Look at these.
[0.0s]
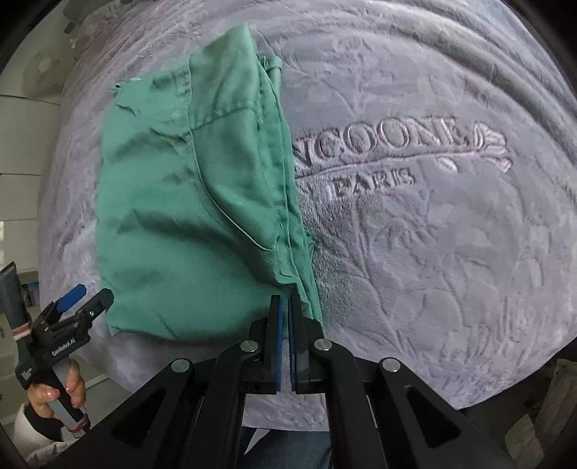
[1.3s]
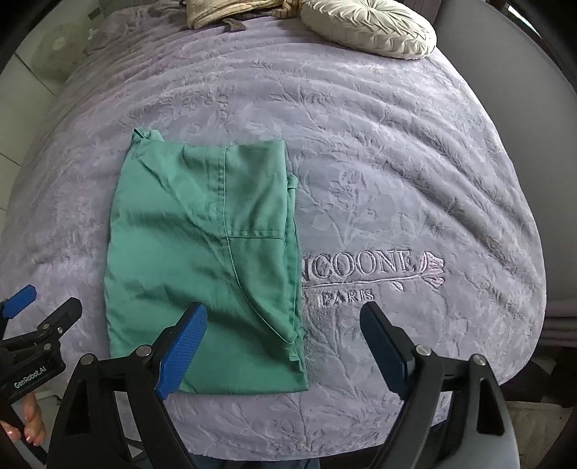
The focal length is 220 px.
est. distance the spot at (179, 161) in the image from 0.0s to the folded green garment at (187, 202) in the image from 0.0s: 39 millimetres
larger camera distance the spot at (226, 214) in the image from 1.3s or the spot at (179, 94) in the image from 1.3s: the spot at (179, 94) in the image from 1.3s
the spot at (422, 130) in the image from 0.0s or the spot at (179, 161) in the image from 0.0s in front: the spot at (422, 130) in the image from 0.0s
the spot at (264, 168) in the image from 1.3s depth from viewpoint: 234 millimetres
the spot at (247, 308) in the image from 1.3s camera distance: 204 millimetres
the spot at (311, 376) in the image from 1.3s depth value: 210 millimetres
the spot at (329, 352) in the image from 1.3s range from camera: 216 millimetres
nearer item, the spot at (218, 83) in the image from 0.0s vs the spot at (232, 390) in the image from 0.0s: the spot at (232, 390) in the image from 0.0s
